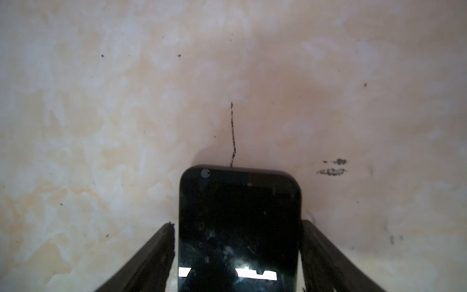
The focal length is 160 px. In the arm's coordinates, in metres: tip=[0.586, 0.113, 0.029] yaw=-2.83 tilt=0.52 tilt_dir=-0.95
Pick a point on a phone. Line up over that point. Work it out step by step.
Phone: pixel (238, 240)
Where the gripper would land: (234, 236)
Error right in the picture ~ 0.003 m
Error up in the picture ~ -0.001 m
Picture right, in the arm's axes = (cos(yaw), sin(yaw)) = (cos(-2.83), sin(-2.83)) = (-0.952, -0.307)
Picture up, in the arm's axes = (-sin(yaw), cos(yaw)) = (0.307, -0.952)
Move = error right * picture right + error up * picture up = 0.003 * (-0.952, -0.307) + (-0.001) * (0.307, -0.952) = (-0.003, 0.000) m
Target = tip + move = (0.586, 0.113) + (-0.003, 0.000) = (0.583, 0.113) m
Length of the move = sqrt((-0.003)**2 + 0.000**2) = 0.003 m
Lined up to begin with (within 0.02 m)? 0.003 < 0.02, so yes
